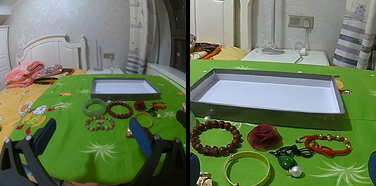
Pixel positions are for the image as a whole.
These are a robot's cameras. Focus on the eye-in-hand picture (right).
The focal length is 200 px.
[request] Find the true width of the red rose brooch at (264, 136). Measure in centimetres. Answer in JSON.
[reply] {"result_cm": 4.4}
